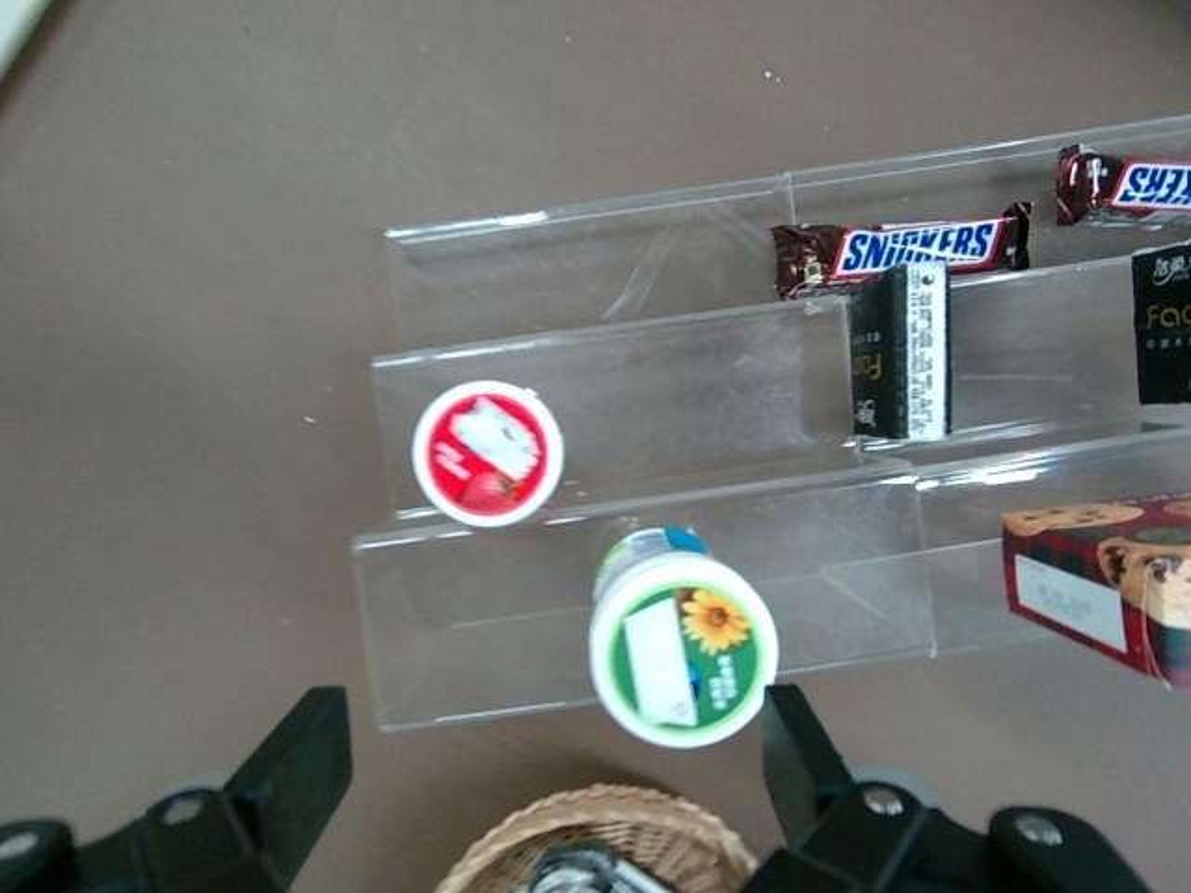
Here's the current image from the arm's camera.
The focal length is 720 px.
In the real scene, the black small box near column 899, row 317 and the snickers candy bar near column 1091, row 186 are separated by 198 mm, point to point.
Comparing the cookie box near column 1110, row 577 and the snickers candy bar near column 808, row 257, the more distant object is the snickers candy bar.
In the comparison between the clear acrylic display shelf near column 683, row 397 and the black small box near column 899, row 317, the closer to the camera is the black small box.
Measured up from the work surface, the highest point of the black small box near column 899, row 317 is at 144 mm.
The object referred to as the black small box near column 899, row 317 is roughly 71 mm long.
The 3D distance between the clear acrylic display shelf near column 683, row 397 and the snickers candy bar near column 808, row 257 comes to 118 mm.
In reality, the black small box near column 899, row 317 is 43 mm wide.
